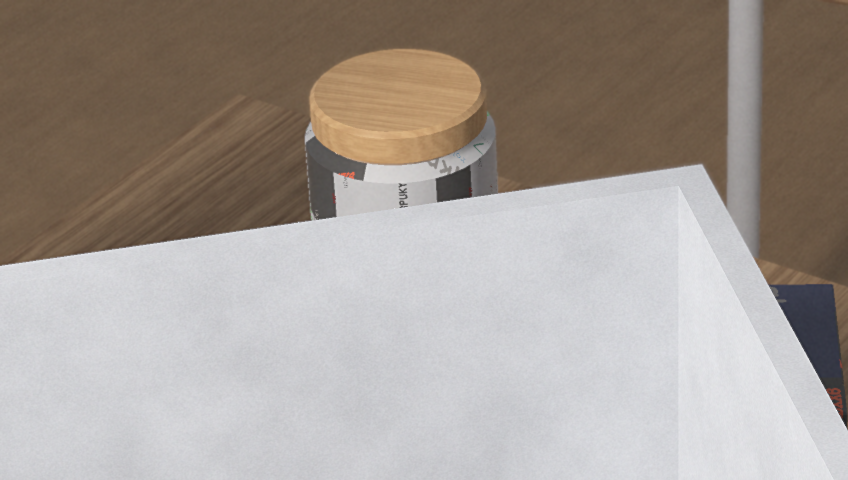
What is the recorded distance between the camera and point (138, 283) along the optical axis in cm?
89.9

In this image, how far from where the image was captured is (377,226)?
35.71 inches

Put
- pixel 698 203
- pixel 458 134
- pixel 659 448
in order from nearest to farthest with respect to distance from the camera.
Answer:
pixel 698 203
pixel 659 448
pixel 458 134

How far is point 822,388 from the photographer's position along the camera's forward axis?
824 millimetres

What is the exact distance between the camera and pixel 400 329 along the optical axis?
36.50 inches

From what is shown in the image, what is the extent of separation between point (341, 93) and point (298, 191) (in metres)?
0.22

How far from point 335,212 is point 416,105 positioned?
0.174 ft

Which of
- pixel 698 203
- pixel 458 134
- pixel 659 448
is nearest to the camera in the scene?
pixel 698 203

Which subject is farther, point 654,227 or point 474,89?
point 474,89

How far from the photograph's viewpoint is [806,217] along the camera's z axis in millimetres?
2862

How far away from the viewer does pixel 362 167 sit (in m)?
1.12

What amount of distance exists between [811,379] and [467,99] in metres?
0.33

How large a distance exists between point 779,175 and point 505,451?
200.2 centimetres

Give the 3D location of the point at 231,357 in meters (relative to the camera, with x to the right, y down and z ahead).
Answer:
(-0.061, 0.037, 0.920)

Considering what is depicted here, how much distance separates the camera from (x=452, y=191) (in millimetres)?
1124

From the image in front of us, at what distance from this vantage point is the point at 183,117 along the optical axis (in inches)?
121.49

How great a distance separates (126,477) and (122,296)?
69 millimetres

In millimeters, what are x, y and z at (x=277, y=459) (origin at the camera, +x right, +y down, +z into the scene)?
(-48, 71, 944)

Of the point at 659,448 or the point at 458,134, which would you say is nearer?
the point at 659,448

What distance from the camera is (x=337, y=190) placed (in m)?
1.13

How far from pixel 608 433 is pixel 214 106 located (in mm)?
2166

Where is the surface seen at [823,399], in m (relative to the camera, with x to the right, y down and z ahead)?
(0.112, 0.045, 0.819)
